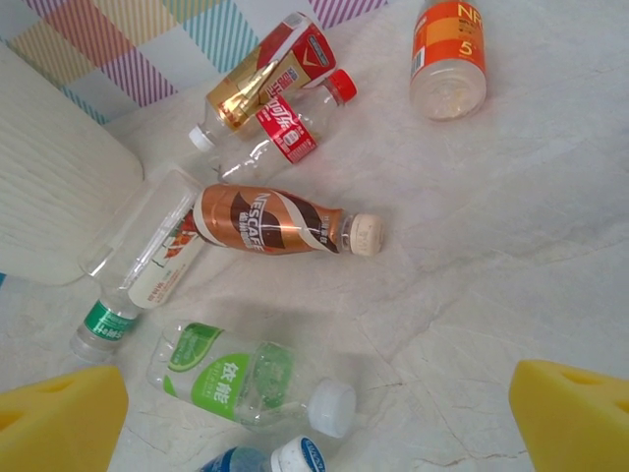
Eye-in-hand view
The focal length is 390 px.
From the camera's view, does putting your hand on the right side of the brown bottle at (239,216) and pushing move the brown bottle at (239,216) toward the red cap at (339,79)? no
Suppose the picture is mirrored left-to-right. Is the red cap at (339,79) then to the left or right of the brown bottle at (239,216)? left
If someone said the white-labelled bottle at (257,383) is farther from the camera than the red cap at (339,79), would they be right or wrong? wrong
Reading the image line by line, starting at the top like a page of text, which of the white-labelled bottle at (257,383) or the brown bottle at (239,216) comes later? the white-labelled bottle
